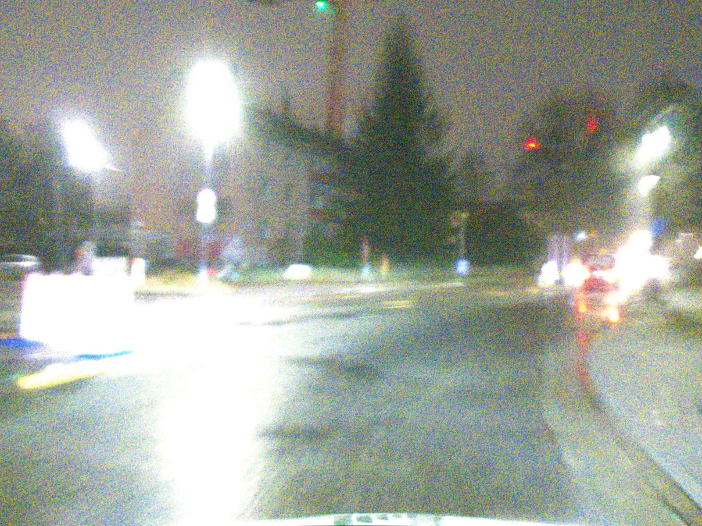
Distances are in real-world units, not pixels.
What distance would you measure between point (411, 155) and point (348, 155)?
6049mm

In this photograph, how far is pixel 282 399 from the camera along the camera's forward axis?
712 cm

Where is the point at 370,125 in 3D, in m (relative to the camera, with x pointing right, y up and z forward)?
(1.43, 9.62, 51.94)

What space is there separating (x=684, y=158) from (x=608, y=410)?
31.7 m

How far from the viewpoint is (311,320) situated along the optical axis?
1560 centimetres

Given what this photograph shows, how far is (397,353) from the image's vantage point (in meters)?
10.8

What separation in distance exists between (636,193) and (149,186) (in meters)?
31.5

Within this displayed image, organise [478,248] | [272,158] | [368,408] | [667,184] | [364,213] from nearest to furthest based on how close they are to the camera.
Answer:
1. [368,408]
2. [667,184]
3. [272,158]
4. [364,213]
5. [478,248]

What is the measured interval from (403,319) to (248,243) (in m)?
31.6

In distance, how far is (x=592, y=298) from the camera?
42.8 m

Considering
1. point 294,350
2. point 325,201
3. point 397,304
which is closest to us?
point 294,350

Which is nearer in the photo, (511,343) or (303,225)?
(511,343)

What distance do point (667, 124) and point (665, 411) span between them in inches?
1272

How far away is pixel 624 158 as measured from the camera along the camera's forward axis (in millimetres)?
37310

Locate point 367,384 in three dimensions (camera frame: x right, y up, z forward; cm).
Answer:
(19, -133, 814)

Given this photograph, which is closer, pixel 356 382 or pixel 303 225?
pixel 356 382

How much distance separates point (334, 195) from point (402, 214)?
357 inches

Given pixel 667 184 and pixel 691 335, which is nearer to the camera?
pixel 691 335

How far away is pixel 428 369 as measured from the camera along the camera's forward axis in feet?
30.6

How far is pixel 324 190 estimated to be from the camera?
188 ft

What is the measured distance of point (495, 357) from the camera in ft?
35.0

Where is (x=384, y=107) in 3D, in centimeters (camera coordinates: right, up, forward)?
(248, 1101, 5238)

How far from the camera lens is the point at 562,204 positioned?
2391 inches
